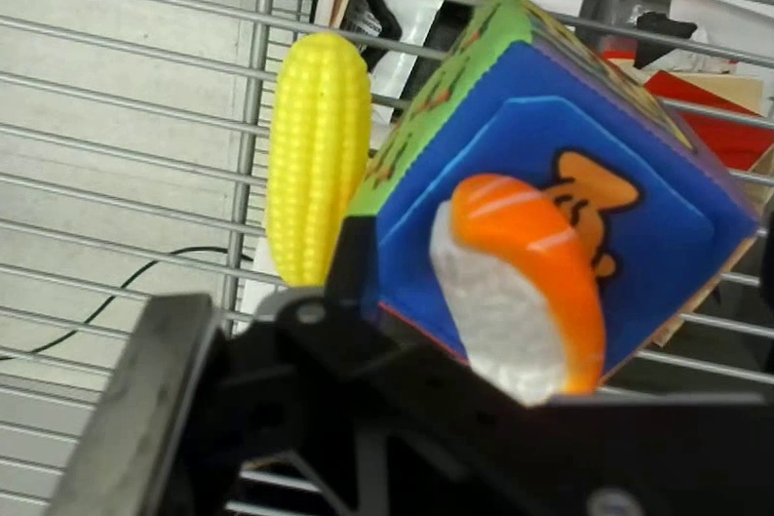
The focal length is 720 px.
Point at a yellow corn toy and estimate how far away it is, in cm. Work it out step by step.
Position in the image: (320, 122)
Edge pixels: (269, 156), (365, 162)
Size in pixels = sqrt((365 - 269)**2 + (162 - 156)**2) = 96 px
Actual size ~ 3.1 cm
Depth = focal length * actual size / size in pixels = 720 * 3.1 / 96 = 23.2 cm
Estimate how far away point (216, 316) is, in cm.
11.4
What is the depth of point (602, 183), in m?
0.160
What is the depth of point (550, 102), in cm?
15.4
